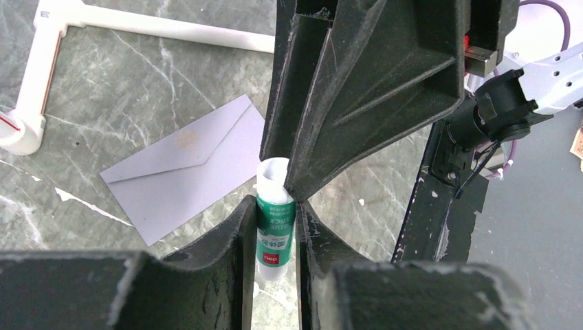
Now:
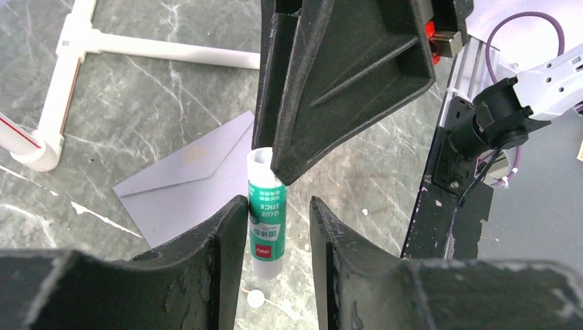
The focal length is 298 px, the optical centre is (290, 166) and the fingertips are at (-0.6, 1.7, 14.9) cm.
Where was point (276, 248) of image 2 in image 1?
[283, 256]
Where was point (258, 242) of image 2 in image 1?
[266, 251]
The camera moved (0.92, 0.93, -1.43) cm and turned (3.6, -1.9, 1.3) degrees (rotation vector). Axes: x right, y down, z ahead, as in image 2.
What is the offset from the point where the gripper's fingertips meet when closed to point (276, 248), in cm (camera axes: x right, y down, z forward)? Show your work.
Same point in image 1: (283, 256)
Lens distortion: small
Corrected for the turn = (283, 256) rotated by (-3.6, 1.9, -1.3) degrees = (295, 277)
Parallax in y = 277 - 248 = 29 px
Pixels from centre = 277 - 166 = 111 px
Depth = (focal length * move down - pixels from centre * move ahead) / parallax = (298 * 0.93 - 111 * (-1.43)) / 29 = (277.14 - (-158.73)) / 29 = 435.87 / 29 = 15.0 cm
Right of the camera = (x - centre x) * depth / focal length = (276 - 290) * 15.0 / 298 = -0.7 cm
Down from the camera = (y - centre y) * depth / focal length = (248 - 166) * 15.0 / 298 = 4.1 cm
From the fingertips = (right, down, depth) - fingertips = (-0.7, 4.1, 15.0) - (-0.6, 1.7, 14.9) = (-0.1, 2.4, 0.1) cm
If I closed now, would that point be between the fingertips? maybe
